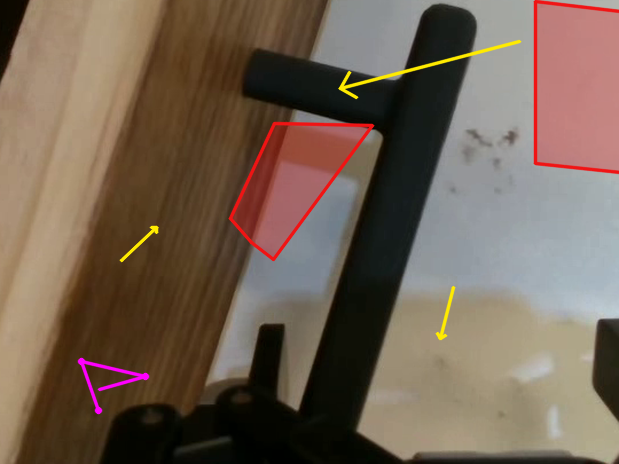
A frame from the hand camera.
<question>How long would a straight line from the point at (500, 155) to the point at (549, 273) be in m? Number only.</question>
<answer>0.043</answer>
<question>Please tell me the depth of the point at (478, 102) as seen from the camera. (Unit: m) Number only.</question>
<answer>0.240</answer>
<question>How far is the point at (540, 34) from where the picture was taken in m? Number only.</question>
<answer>0.239</answer>
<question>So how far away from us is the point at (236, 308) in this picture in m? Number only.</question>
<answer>0.250</answer>
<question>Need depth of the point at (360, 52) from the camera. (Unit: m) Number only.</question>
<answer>0.252</answer>
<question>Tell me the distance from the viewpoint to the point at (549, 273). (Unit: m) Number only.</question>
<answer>0.228</answer>
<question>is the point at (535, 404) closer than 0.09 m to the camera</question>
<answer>no</answer>
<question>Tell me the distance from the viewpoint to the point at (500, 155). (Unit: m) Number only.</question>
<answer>0.236</answer>
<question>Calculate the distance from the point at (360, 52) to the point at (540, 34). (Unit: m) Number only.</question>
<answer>0.062</answer>
